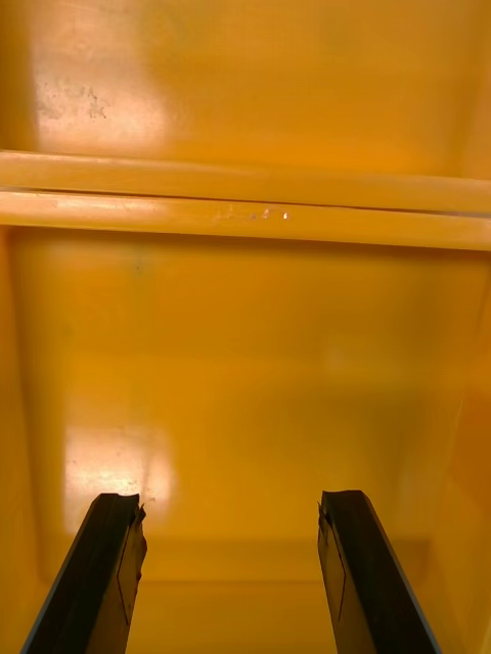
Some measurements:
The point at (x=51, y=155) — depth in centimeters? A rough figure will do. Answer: 17
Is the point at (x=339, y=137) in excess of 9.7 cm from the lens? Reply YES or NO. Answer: YES.
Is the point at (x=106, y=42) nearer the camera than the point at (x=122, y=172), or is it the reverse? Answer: point at (x=122, y=172)
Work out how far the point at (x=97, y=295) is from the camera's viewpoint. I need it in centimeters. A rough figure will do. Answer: 25
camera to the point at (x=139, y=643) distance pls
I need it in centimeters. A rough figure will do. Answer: 27
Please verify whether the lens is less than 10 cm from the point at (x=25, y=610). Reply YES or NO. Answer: NO.
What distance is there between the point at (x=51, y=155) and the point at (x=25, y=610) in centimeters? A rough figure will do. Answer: 31
